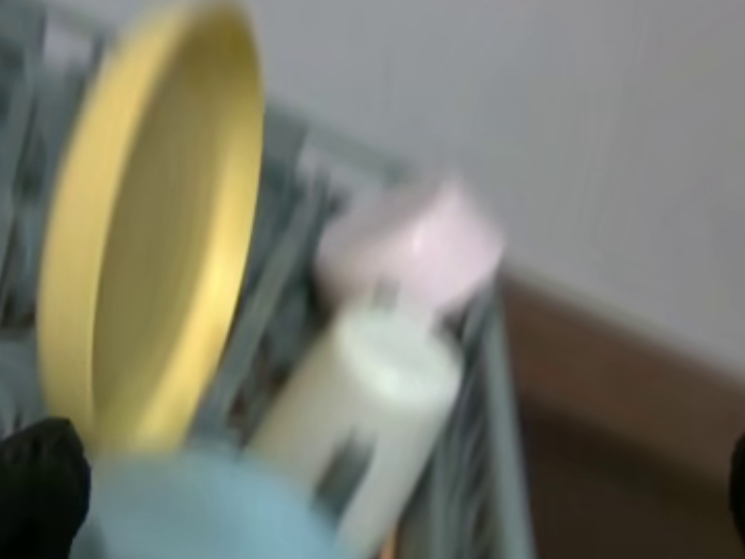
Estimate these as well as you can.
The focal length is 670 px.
[request] open gripper how much for the small round pale pinkish-white cup at (408, 253)? No need to be exact.
[reply] 11 centimetres
[request] What's the z-distance of the white cup at (367, 398) from the camera? No need to be exact.
[reply] 26 centimetres
[request] Say the depth of the small round pale pinkish-white cup at (408, 253). No need to be exact.
[reply] 37 centimetres
